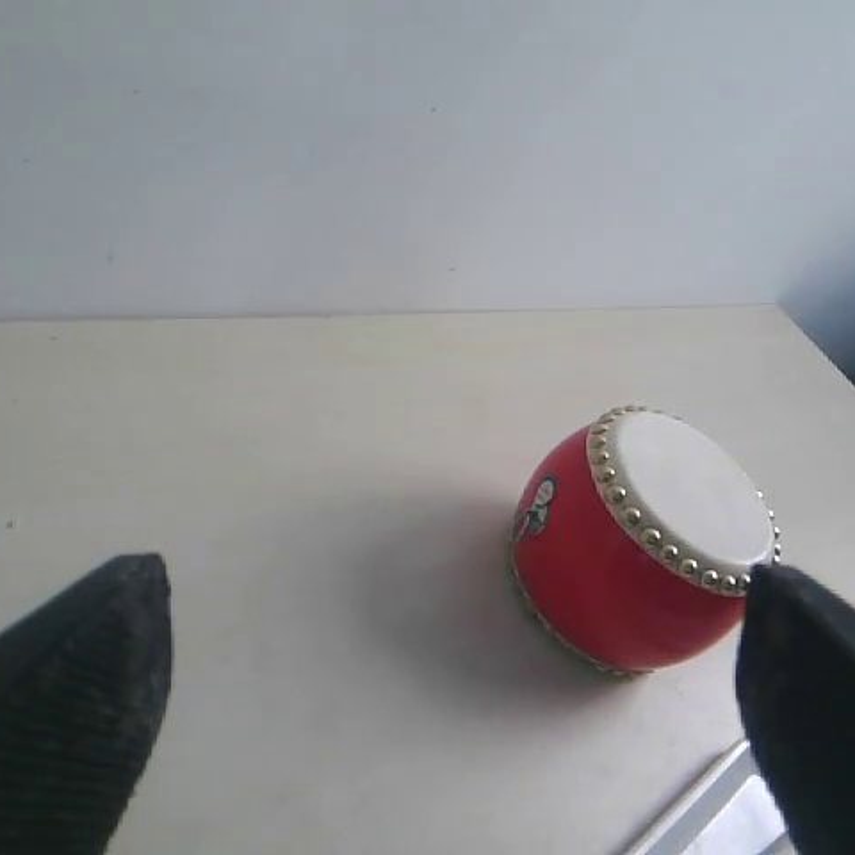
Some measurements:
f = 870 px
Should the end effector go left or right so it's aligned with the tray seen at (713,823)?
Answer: right
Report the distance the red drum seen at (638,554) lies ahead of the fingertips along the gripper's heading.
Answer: roughly 277 millimeters
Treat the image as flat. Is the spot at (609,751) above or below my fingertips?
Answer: below
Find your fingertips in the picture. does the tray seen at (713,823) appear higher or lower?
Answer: lower
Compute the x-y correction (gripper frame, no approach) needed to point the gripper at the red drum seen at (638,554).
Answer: right 88 millimeters, down 158 millimeters
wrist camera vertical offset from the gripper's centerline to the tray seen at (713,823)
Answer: down 299 millimeters
